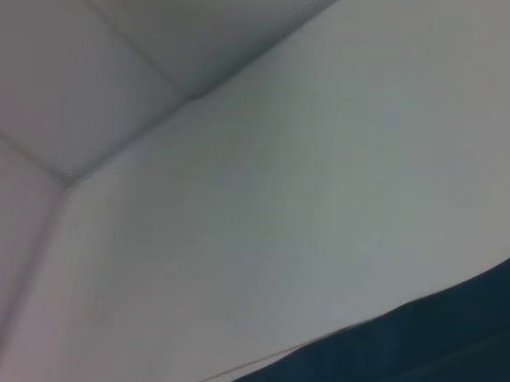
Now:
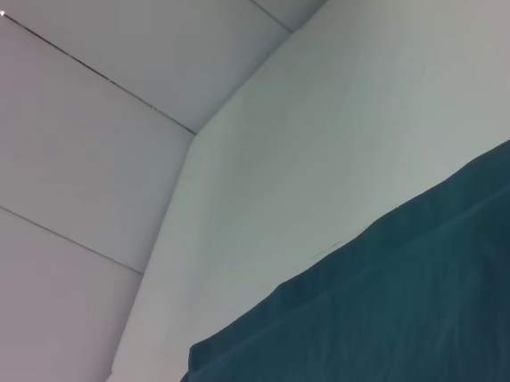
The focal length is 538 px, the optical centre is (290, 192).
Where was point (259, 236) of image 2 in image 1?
[151, 332]
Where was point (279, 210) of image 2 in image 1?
[178, 305]
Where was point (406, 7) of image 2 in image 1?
[332, 103]
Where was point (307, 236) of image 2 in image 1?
[211, 347]
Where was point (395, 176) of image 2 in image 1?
[320, 297]
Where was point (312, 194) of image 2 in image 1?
[220, 294]
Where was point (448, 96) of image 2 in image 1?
[380, 216]
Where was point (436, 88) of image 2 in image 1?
[366, 203]
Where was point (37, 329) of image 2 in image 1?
out of view
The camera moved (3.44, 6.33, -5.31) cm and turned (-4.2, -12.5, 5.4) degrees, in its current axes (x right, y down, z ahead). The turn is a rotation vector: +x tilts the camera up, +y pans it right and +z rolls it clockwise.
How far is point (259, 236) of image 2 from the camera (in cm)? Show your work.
Match in image 1: (151, 332)
Lens distortion: small
With the camera's turn undone = (151, 332) rotated by (4.2, 12.5, -5.4) degrees = (284, 294)
Disparity in y = 294 − 236 = 58 px
Pixels from centre = 294 − 192 = 102 px
Depth = (focal length × move down − pixels from centre × move ahead) / disparity = (538 × 6.33 − 102 × (-5.31)) / 58 = (3405.54 − (-541.62)) / 58 = 3947.16 / 58 = 68.1 cm
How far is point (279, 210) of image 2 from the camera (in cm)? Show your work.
Match in image 1: (178, 305)
Lens distortion: small
With the camera's turn undone = (178, 305) rotated by (4.2, 12.5, -5.4) degrees = (306, 267)
Disparity in y = 267 − 210 = 57 px
Pixels from centre = 267 − 192 = 75 px
Depth = (focal length × move down − pixels from centre × move ahead) / disparity = (538 × 6.33 − 75 × (-5.31)) / 57 = (3405.54 − (-398.25)) / 57 = 3803.79 / 57 = 66.7 cm
